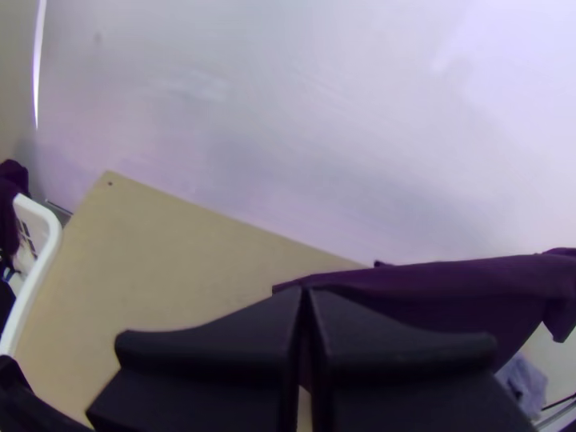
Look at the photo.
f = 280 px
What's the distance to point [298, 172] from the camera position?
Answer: About 21 in.
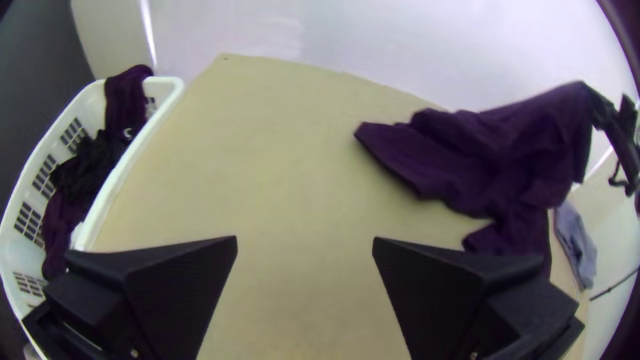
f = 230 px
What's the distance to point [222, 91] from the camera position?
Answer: About 14 in.
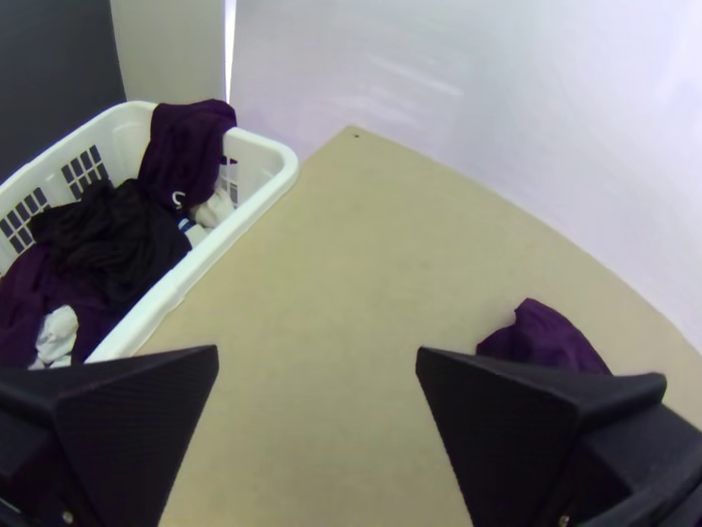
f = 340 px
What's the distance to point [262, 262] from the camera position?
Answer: About 12 in.
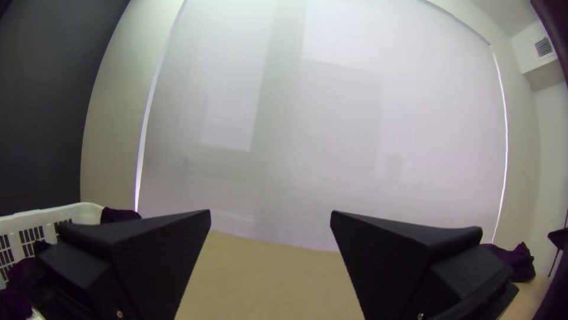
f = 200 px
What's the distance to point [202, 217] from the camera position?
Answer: About 4 in.
